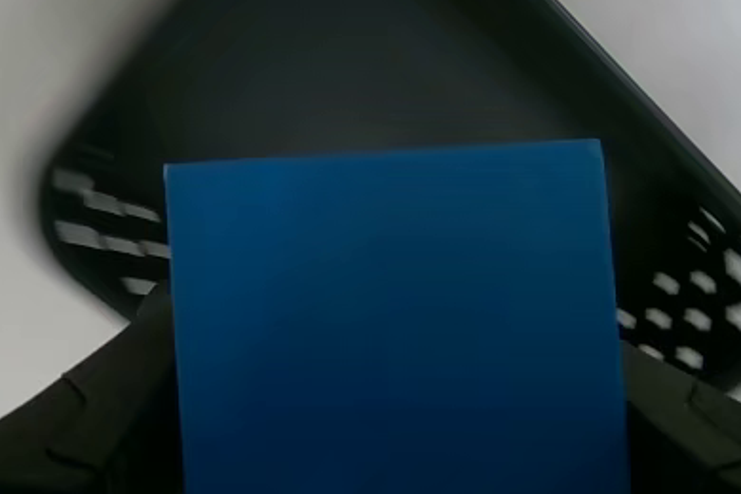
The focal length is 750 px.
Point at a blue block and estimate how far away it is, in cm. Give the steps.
Pixel: (398, 304)
Endpoints: (179, 390), (621, 359)
Span in pixels = √((621 - 179)² + (390 - 359)²) = 443 px
True span ≈ 4.1 cm
Distance = focal length × true span / span in pixels = 750 × 4.1 / 443 = 6.9 cm
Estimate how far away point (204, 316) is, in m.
0.07
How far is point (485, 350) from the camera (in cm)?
6.9
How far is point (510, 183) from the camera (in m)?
0.07
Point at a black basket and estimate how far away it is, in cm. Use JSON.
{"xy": [380, 18], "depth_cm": 23.5}
